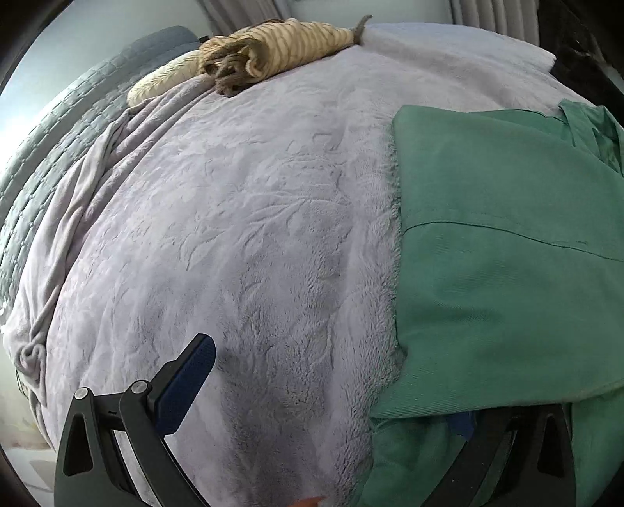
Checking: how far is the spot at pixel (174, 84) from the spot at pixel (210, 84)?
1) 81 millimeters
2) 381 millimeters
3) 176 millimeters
3
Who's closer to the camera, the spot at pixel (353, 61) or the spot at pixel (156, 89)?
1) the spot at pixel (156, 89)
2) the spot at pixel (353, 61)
2
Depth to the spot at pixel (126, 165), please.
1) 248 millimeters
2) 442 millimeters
2
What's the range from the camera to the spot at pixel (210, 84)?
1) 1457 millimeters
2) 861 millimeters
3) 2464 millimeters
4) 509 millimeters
4
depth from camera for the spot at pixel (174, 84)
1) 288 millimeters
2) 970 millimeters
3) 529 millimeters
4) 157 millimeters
3
